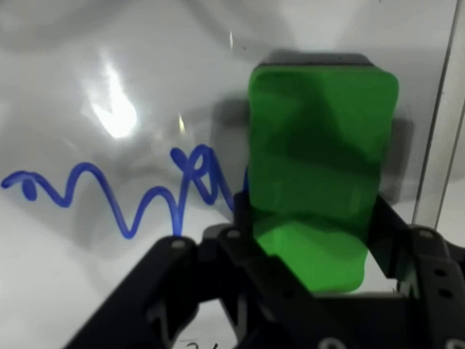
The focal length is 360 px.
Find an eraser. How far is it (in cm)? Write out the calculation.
Location: (320, 140)
Edges: (247, 169), (380, 175)
Span in the image = √((380 - 247)² + (175 - 169)²) = 133 px
Real span ≈ 5.4 cm
Depth = focal length · real span / span in the image = 360 · 5.4 / 133 = 14.6 cm
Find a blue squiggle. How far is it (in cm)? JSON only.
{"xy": [111, 194], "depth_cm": 17.3}
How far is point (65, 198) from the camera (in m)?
0.173
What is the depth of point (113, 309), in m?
0.088
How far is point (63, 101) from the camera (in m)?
0.153
